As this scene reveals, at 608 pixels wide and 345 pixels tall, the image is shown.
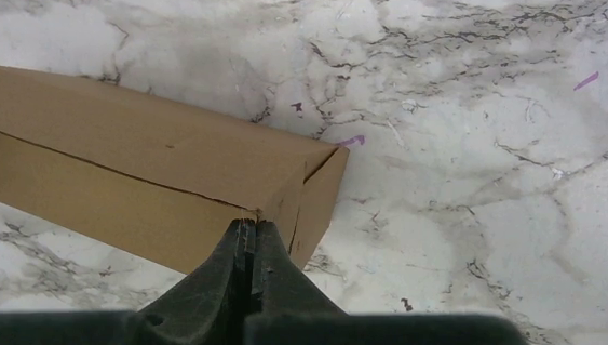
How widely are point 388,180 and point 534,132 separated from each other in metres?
0.078

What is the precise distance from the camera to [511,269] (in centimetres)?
26.8

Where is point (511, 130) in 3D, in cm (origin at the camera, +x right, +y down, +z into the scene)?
(10.6, -2.2, 24.7)

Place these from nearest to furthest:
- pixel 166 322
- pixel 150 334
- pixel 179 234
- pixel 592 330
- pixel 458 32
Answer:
1. pixel 150 334
2. pixel 166 322
3. pixel 179 234
4. pixel 458 32
5. pixel 592 330

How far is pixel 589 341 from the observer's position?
26.8cm

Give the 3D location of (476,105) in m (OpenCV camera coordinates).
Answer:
(0.089, -0.035, 0.247)

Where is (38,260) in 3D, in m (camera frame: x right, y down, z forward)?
(-0.213, 0.070, 0.361)

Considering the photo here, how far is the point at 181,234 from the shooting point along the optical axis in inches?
7.54

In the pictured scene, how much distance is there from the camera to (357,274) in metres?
0.293

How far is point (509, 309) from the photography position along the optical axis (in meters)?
0.275

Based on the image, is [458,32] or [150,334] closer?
[150,334]

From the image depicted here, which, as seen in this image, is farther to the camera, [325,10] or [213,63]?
[213,63]

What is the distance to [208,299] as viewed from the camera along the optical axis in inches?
3.30

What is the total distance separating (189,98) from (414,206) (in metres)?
0.149

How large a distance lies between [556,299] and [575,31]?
0.465 ft

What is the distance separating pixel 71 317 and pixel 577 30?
254 mm

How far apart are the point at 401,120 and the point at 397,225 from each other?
62 millimetres

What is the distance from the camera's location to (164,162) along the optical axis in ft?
0.506

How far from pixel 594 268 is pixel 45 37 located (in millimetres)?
357

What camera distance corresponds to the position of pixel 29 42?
11.98 inches

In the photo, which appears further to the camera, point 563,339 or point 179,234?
point 563,339

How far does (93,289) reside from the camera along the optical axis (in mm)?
354

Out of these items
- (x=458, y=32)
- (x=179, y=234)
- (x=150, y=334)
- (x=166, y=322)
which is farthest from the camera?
(x=458, y=32)
